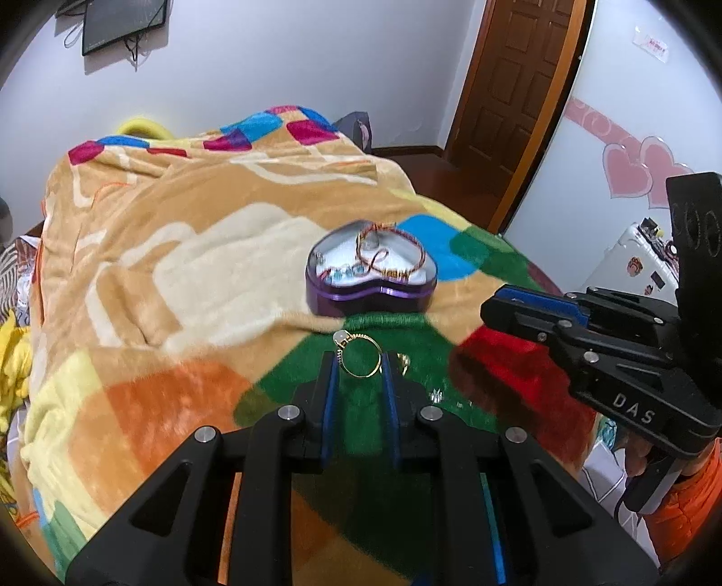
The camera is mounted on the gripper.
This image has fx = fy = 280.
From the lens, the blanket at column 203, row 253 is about 23.6 cm away.
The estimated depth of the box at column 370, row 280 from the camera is 19.3 cm.
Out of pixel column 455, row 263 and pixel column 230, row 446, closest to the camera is pixel column 230, row 446.
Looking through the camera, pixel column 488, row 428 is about 15.5 cm away.
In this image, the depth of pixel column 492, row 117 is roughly 147.2 cm.
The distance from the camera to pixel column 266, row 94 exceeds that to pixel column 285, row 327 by 87.4 cm.
